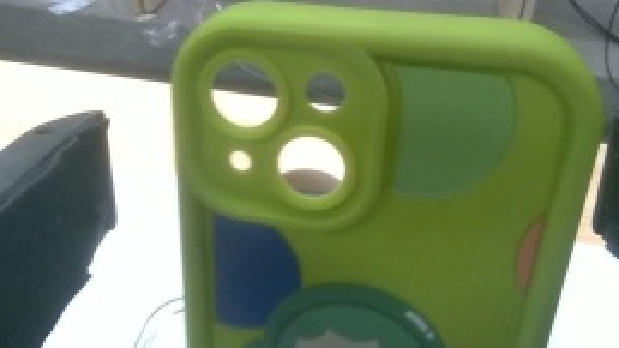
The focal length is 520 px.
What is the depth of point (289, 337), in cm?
11.4
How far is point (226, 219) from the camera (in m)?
0.106
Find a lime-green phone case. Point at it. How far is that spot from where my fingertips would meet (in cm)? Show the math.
Where the fingertips would meet: pixel (345, 137), depth ≈ 11.2 cm
Lime-green phone case: pixel (397, 205), depth ≈ 9.9 cm
Forward = object depth − fingertip depth = 9.9 − 11.2 = -1.3 cm
Right of the fingertips ≈ 0.9 cm
Down from the fingertips ≈ 1.2 cm
Total distance = √(forward² + right² + down²) = √((-1.3)² + 0.9² + 1.2²) = 2.0 cm
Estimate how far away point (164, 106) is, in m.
0.347
